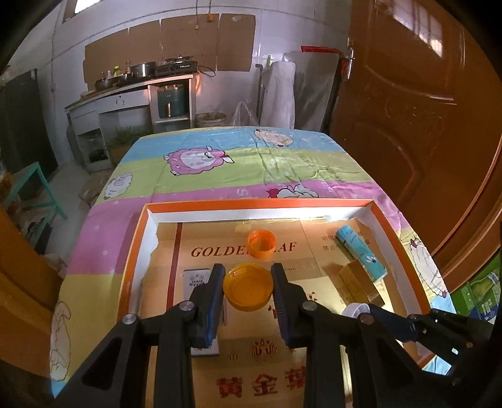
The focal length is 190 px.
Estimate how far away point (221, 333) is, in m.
0.138
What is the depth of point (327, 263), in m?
0.194
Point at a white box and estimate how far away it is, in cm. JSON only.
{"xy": [196, 279], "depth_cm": 15.8}
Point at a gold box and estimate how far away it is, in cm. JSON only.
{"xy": [360, 282], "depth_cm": 15.7}
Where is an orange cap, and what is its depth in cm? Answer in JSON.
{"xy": [261, 244], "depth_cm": 20.3}
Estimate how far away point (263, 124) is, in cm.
132.7
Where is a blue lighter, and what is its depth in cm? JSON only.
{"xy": [360, 253], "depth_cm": 19.2}
